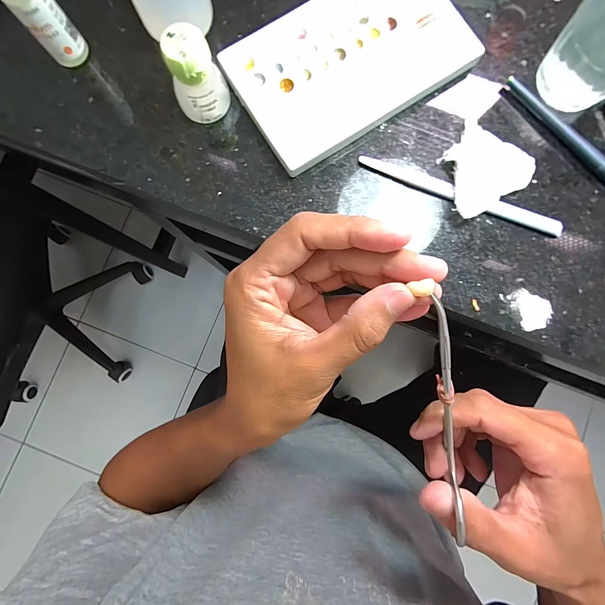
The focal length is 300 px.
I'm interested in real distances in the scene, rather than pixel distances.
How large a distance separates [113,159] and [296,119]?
0.125 meters

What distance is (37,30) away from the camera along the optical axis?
0.180 meters

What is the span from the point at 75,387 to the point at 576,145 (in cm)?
127.8

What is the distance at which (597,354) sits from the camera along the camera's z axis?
0.631 feet

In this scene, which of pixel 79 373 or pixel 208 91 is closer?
pixel 208 91

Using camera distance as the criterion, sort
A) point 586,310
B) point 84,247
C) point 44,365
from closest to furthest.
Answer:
point 586,310
point 44,365
point 84,247

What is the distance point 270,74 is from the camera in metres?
0.197

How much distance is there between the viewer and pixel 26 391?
893 mm

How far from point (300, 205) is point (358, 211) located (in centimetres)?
3.9

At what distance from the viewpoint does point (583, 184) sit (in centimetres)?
20.3

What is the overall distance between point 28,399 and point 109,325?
305 millimetres

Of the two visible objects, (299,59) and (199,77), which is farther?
(299,59)

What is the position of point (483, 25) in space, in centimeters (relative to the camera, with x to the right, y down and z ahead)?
(13.0, -19.8, 21.2)

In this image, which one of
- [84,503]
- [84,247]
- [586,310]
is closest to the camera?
[586,310]

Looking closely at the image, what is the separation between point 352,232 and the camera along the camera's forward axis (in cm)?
11.9

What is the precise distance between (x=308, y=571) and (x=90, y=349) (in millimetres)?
913

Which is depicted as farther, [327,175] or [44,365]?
[44,365]

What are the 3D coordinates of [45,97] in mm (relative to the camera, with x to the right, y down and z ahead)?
(-174, -139, 202)

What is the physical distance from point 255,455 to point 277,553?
15.1 centimetres

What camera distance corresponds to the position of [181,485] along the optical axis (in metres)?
0.233

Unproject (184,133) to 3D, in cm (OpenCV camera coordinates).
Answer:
(-8.1, -11.6, 20.3)

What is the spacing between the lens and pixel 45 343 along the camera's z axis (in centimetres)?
87.9

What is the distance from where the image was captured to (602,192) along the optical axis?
20.2 cm
